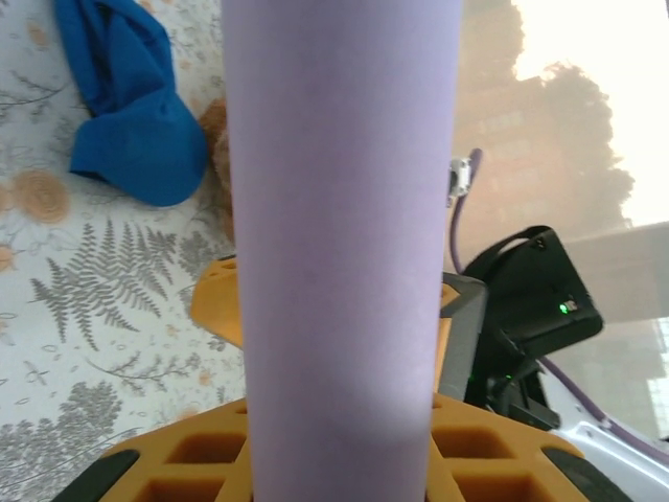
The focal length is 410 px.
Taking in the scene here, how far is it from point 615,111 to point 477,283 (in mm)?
681

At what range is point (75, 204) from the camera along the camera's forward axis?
1.048 ft

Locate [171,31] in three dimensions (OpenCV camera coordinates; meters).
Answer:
(-0.188, -0.261, 0.485)

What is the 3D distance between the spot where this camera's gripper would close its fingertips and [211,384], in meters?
0.37

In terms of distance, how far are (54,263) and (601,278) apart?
79.5 centimetres

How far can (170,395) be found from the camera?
374mm

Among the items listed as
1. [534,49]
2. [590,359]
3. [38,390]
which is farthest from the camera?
[590,359]

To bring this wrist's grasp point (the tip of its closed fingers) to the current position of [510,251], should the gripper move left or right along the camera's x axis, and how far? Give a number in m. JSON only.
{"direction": "right", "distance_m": 0.107}

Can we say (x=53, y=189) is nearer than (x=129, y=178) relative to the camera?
Yes

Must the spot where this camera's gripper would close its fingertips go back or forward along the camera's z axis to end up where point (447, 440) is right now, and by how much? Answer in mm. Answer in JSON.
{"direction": "back", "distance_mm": 22}

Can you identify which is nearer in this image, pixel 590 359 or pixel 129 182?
pixel 129 182

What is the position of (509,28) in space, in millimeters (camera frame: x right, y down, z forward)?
(301, -373, 683)

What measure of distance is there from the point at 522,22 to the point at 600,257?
421mm

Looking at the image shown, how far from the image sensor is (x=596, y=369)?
740 millimetres

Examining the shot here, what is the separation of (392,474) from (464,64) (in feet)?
2.56

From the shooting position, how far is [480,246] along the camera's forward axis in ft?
2.46

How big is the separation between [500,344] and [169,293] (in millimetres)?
298

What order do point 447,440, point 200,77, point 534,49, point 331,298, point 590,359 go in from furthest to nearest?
point 590,359 > point 534,49 > point 200,77 > point 447,440 > point 331,298

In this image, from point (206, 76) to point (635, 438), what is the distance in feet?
1.96

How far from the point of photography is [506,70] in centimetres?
69.5

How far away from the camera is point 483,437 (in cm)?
7.0

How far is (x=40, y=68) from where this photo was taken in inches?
12.32

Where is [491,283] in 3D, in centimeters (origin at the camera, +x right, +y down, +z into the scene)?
(9.7, 2.0, 24.6)

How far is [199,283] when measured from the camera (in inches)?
6.72

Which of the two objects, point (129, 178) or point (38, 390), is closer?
point (38, 390)

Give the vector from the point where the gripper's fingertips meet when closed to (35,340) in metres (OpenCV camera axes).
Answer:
(-0.198, 0.024, 0.177)

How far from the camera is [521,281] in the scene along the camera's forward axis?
0.24 meters
